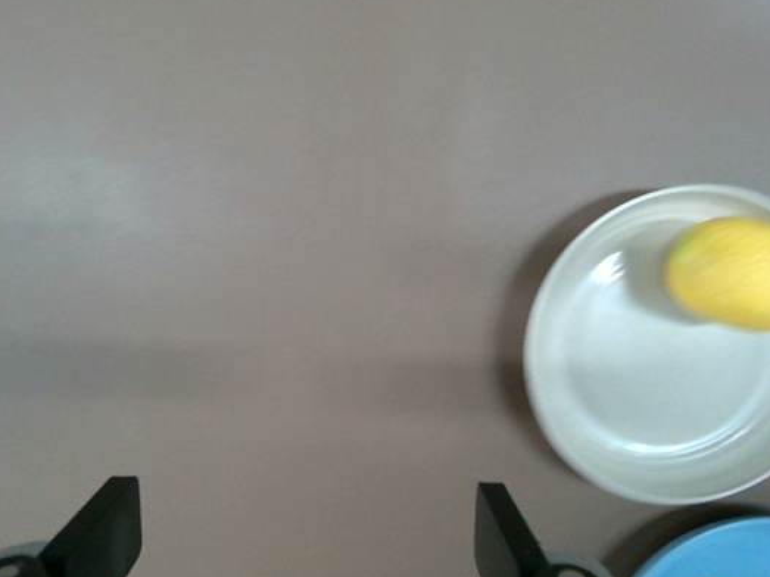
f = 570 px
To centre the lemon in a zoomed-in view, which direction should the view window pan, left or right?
right
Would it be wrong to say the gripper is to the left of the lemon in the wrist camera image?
no
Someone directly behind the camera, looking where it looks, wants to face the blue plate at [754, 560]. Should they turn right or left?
right
